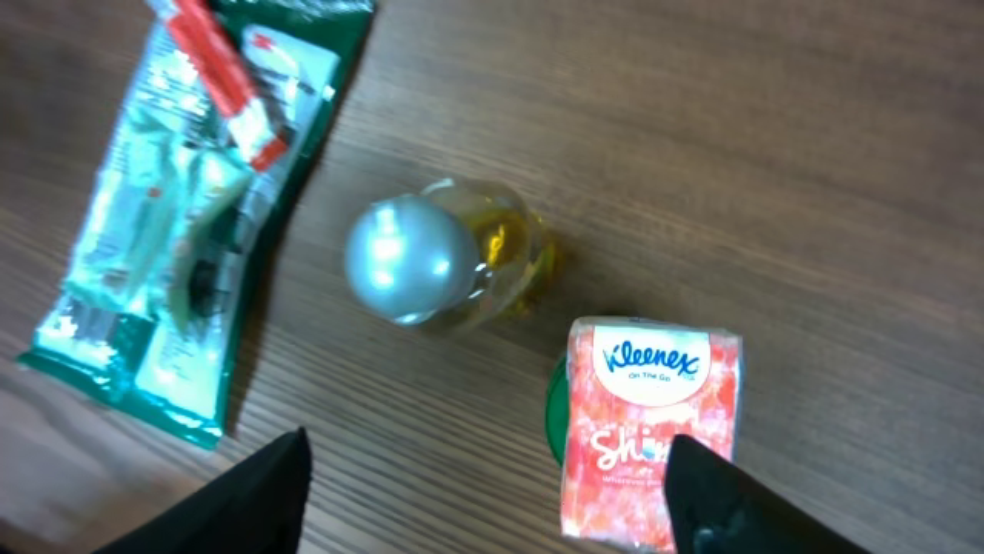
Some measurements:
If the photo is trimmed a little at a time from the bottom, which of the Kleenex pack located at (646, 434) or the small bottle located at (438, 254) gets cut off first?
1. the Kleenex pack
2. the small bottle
1
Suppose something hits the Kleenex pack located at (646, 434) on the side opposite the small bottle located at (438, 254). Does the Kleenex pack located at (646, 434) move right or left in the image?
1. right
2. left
2
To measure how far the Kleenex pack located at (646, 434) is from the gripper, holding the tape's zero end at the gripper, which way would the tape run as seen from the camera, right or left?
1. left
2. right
2
